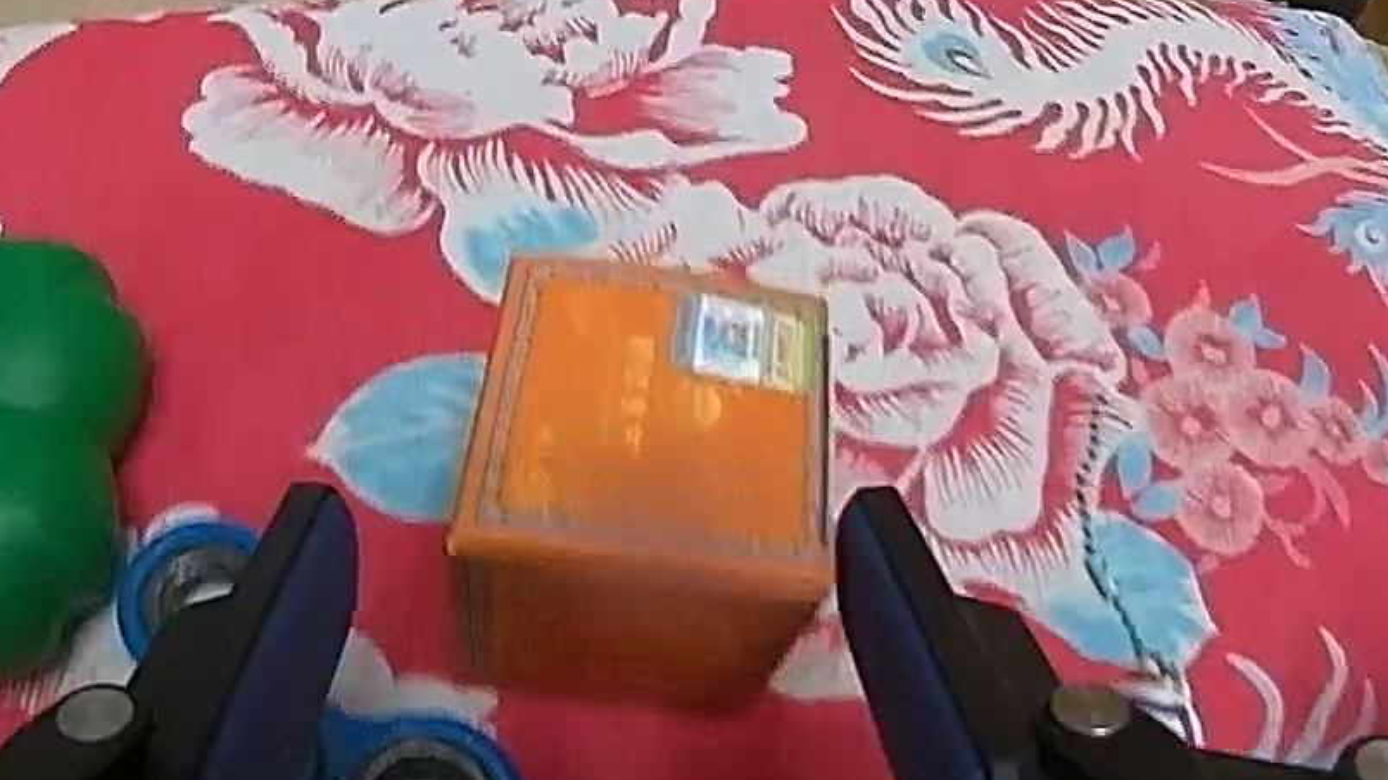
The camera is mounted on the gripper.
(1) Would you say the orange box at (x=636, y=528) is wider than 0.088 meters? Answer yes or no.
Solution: No
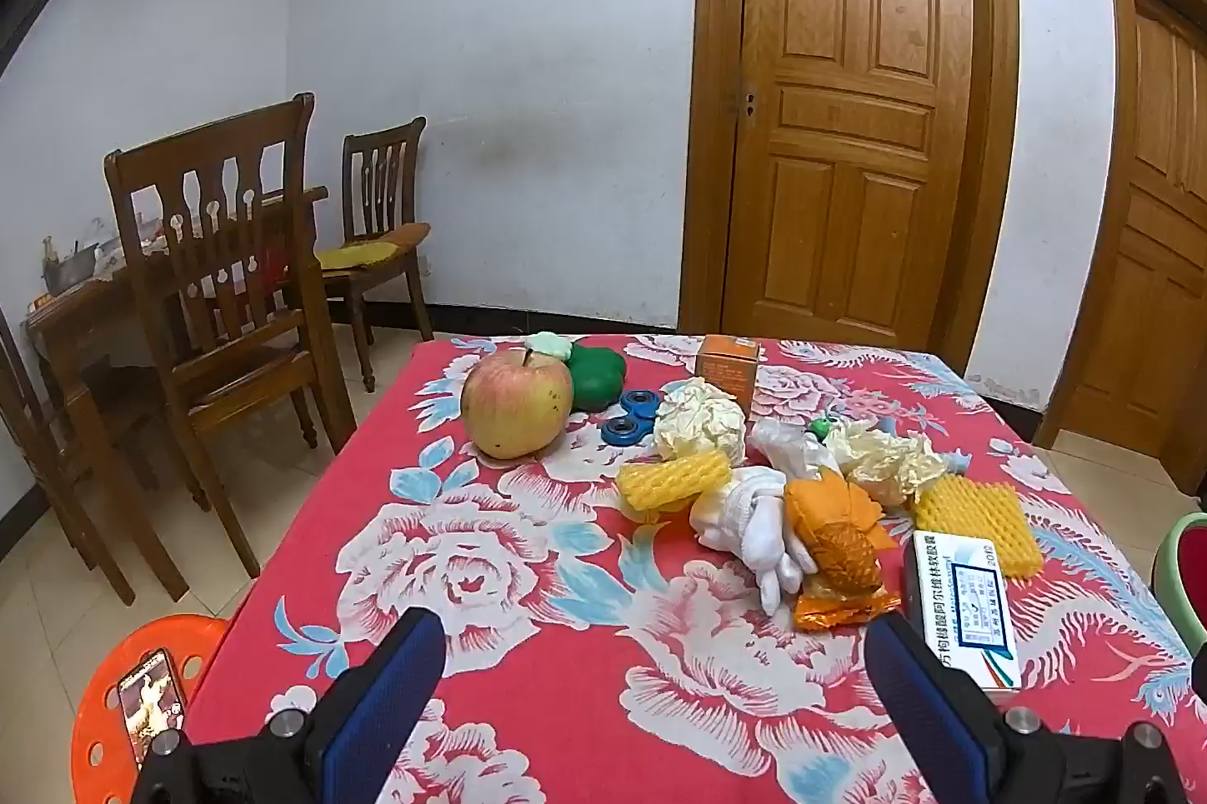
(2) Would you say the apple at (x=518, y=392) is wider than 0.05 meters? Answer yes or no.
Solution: Yes
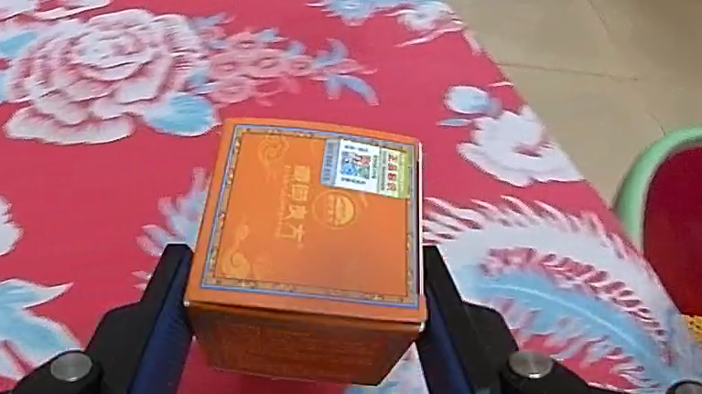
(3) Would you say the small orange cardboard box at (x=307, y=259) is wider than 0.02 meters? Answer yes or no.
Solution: Yes
